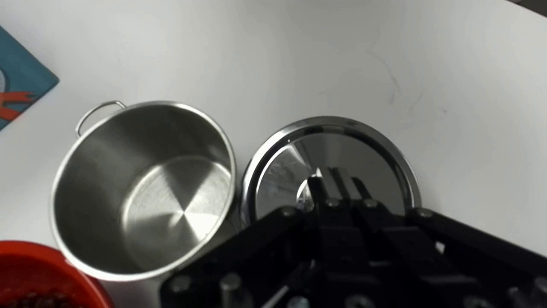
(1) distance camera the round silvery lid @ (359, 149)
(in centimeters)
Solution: About 19.4 centimeters.
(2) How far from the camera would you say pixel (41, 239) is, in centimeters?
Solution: About 22.2 centimeters.
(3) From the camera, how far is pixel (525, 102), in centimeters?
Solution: About 23.7 centimeters.
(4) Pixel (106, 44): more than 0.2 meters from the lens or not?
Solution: Yes.
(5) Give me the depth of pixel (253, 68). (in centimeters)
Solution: About 27.1 centimeters.
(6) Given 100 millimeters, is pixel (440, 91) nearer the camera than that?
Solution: No.
